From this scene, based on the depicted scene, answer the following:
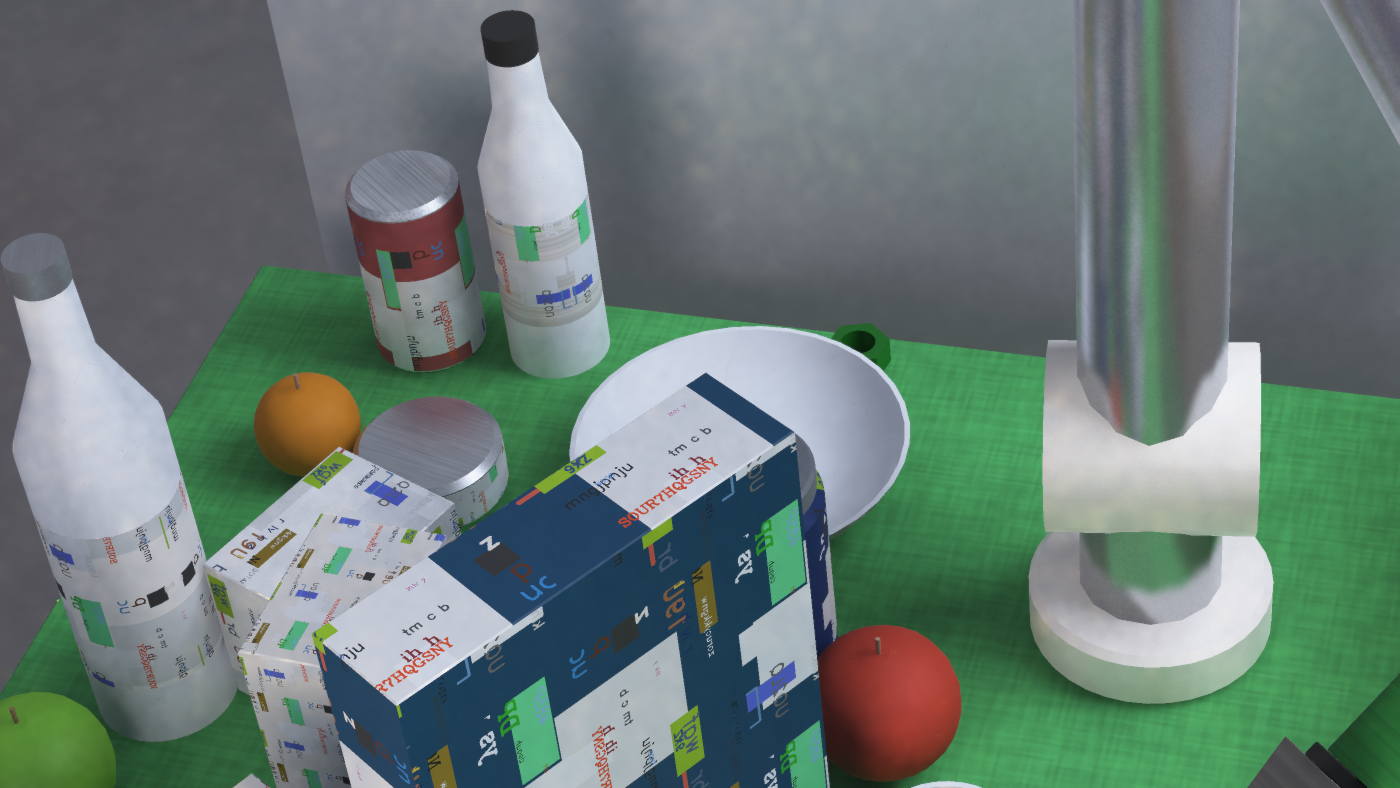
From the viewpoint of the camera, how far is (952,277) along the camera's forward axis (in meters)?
1.83

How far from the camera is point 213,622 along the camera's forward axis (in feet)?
5.04

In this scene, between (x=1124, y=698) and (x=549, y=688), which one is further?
(x=1124, y=698)

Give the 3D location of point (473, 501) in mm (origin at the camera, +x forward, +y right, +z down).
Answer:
(1644, -126, 60)

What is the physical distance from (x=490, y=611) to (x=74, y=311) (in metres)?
0.33

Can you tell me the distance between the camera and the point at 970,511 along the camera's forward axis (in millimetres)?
1627

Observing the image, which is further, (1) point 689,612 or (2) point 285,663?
(2) point 285,663

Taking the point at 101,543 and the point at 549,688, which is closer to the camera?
the point at 549,688

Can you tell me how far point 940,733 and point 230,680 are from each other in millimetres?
385

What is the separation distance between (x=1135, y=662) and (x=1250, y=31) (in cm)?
38.3

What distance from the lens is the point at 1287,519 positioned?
5.248ft

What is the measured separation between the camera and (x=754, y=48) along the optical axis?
1754 mm

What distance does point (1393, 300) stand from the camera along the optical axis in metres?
1.74

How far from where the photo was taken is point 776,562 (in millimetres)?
1279

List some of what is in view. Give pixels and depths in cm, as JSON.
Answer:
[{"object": "can", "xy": [416, 260], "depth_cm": 169.6}]

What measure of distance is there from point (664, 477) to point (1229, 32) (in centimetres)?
31.5

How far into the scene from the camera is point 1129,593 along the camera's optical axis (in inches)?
58.80

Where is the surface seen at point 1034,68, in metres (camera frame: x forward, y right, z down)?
(1.706, 0.193, -0.188)
